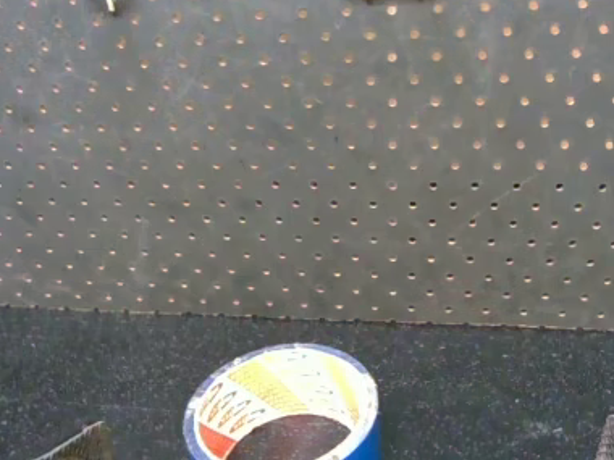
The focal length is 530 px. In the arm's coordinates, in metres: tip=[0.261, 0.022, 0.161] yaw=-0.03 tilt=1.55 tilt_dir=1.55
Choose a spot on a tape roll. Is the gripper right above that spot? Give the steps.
Tape roll: pixel (286, 444)
Where the gripper would land: below the image
Gap right in the image ~ -0.047 m
Gap up in the image ~ 0.132 m
Image right, in the arm's axes = (cos(yaw), sin(yaw)) = (cos(-0.03), sin(-0.03)) = (1.000, -0.030)
Image up, in the arm's axes = (-sin(yaw), cos(yaw)) = (0.030, 1.000)
Move = gap right * image right + gap up * image up = -0.047 * (1.000, -0.030) + 0.132 * (0.030, 1.000) = (-0.043, 0.133) m
New position = tip + move = (0.261, 0.022) + (-0.043, 0.133) = (0.218, 0.155) m
Distance to move = sqrt((-0.043)**2 + 0.133**2) = 0.140 m
Lined up (within 0.02 m)? 0.140 >= 0.02, so no
